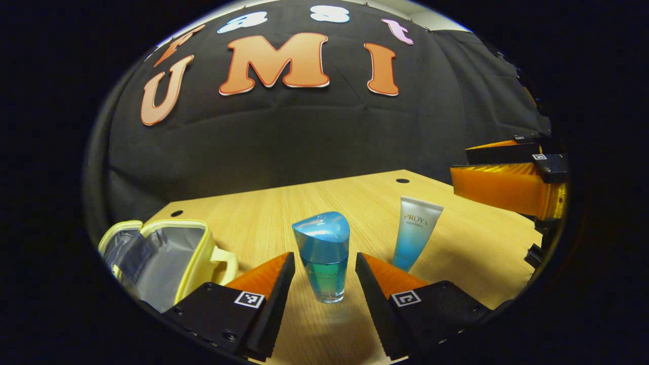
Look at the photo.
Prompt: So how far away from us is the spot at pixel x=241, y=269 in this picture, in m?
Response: 0.23

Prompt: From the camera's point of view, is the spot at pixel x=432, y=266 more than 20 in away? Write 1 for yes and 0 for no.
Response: 0

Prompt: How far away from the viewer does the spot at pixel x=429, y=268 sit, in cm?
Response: 19

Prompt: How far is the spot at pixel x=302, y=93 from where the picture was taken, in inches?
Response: 18

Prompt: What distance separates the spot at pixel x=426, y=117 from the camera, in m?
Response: 0.58

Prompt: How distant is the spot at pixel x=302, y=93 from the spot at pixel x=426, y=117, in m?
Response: 0.56

